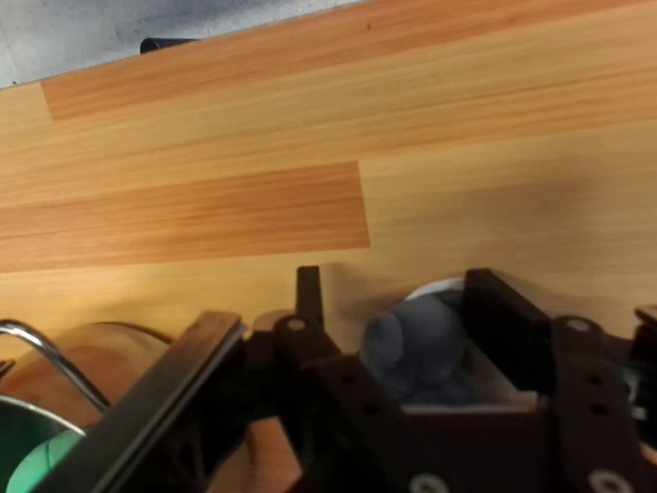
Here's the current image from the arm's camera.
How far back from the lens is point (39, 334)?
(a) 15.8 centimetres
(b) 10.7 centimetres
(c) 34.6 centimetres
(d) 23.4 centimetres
a
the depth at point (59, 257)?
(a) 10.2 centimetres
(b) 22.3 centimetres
b
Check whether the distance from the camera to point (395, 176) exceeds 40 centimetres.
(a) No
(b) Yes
a
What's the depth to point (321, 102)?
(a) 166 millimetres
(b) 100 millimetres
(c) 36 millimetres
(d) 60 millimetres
a
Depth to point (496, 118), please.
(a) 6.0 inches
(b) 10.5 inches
a
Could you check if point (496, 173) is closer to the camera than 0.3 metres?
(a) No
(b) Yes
b
